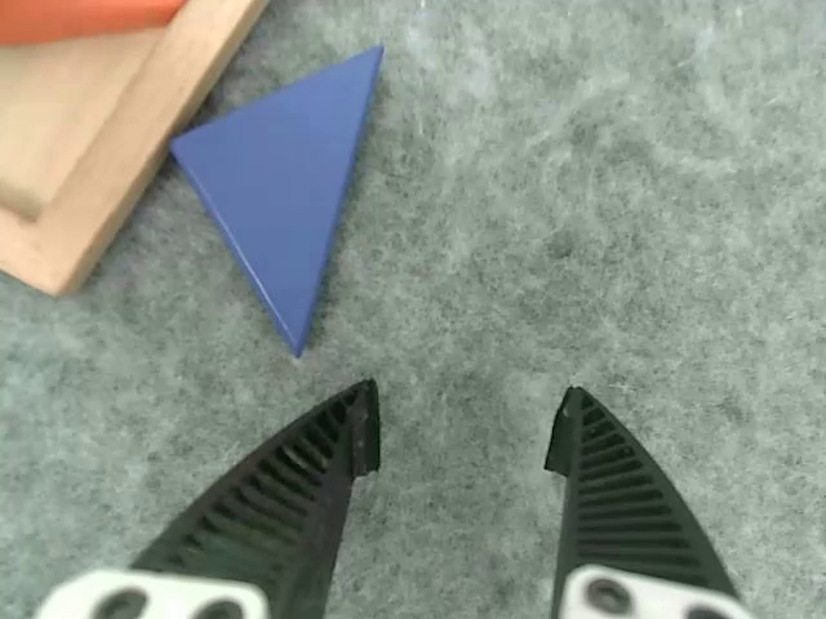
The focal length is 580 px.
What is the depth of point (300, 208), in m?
0.115
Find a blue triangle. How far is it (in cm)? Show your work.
Position in the image: (267, 167)
Opposite edges: (176, 157), (342, 202)
Apparent size = √((342 − 176)² + (202 − 157)²) = 172 px
Actual size ≈ 3.2 cm
Distance from the camera = focal length × actual size / apparent size = 580 × 3.2 / 172 = 10.8 cm
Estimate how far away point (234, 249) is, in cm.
11.3
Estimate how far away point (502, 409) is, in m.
0.136
